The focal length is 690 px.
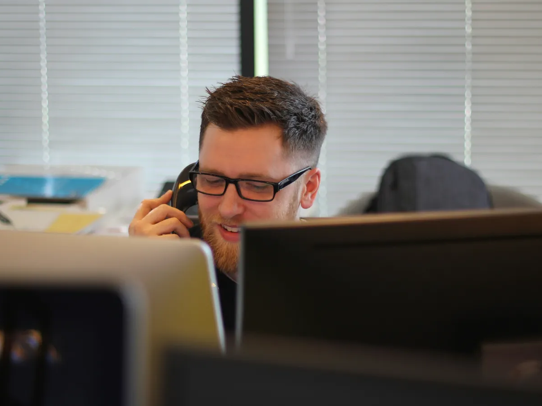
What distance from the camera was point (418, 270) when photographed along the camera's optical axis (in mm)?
857

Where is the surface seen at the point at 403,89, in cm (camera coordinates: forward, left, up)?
(299, -57, 49)

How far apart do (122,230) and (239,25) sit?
1.12 m

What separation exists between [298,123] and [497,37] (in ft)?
5.48

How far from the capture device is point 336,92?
9.87ft

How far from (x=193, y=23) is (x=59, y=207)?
107 centimetres

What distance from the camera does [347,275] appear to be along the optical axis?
2.75 ft

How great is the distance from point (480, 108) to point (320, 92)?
2.26ft

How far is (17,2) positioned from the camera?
2990 millimetres

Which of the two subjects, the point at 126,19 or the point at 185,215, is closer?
the point at 185,215

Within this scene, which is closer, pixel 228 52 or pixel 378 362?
pixel 378 362

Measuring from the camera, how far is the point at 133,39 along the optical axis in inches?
117

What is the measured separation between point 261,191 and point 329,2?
1668 mm

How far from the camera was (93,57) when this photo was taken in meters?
2.99

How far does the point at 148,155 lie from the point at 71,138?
36 cm

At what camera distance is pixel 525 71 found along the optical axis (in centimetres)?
295

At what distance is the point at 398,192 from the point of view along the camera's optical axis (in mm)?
2269

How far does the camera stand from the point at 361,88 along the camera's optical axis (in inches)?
118

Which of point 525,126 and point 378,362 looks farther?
point 525,126

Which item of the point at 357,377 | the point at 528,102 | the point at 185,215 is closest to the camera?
the point at 357,377

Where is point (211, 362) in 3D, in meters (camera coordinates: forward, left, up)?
(0.50, 0.04, -0.12)

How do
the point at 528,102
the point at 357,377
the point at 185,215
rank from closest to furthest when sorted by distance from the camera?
the point at 357,377 → the point at 185,215 → the point at 528,102

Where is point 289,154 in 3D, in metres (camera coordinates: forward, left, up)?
(1.59, -0.04, 0.11)
